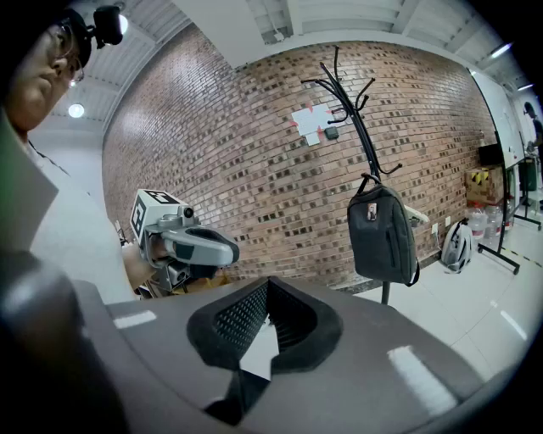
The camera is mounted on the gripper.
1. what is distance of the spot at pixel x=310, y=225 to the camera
Along the camera's viewing axis, the spot at pixel x=310, y=225 is 1.009 m out.
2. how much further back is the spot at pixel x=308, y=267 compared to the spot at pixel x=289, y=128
The spot at pixel x=308, y=267 sits deeper in the scene than the spot at pixel x=289, y=128, by 0.187 m.
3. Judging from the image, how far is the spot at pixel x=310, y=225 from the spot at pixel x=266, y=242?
The real-world distance between the spot at pixel x=310, y=225 and the spot at pixel x=266, y=242 is approximately 0.405 m.
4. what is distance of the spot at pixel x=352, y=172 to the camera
The camera sees the spot at pixel x=352, y=172 at a depth of 0.853 m.
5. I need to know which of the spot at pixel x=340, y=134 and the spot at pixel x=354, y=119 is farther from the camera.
Between the spot at pixel x=340, y=134 and the spot at pixel x=354, y=119, the greater distance from the camera belongs to the spot at pixel x=340, y=134.
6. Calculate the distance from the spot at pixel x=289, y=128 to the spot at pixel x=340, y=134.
Straight-line distance, the spot at pixel x=289, y=128 to the spot at pixel x=340, y=134: 0.398 m.
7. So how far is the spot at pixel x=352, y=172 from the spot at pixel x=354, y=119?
Taking depth into account, the spot at pixel x=352, y=172 and the spot at pixel x=354, y=119 are 0.454 m apart.
